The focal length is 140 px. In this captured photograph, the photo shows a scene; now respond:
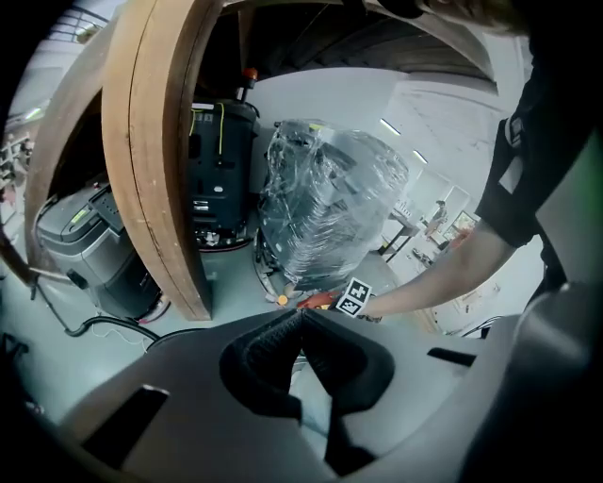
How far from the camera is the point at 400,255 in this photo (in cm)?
271.1

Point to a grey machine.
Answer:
(85,245)

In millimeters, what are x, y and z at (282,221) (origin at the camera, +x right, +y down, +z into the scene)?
(-101, -102, 764)

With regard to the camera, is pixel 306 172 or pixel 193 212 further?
pixel 193 212

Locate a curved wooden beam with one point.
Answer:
(159, 161)

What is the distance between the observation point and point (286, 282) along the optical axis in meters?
1.173

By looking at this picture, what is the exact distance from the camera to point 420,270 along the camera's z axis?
8.420 feet

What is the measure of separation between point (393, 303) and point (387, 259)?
2286 millimetres

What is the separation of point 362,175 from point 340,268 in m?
0.644

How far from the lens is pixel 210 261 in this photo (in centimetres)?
105.1

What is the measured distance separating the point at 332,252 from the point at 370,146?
1.753ft

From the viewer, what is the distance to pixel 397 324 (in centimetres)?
121.3

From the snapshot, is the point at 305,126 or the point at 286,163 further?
the point at 286,163

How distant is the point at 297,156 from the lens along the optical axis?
21.58 inches

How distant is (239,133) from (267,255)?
82.4 centimetres

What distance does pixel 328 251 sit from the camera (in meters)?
0.752

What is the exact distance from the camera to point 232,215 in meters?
1.012

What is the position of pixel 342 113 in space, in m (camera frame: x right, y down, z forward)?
(0.523, -1.588, 1.404)

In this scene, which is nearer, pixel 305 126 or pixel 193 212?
pixel 305 126
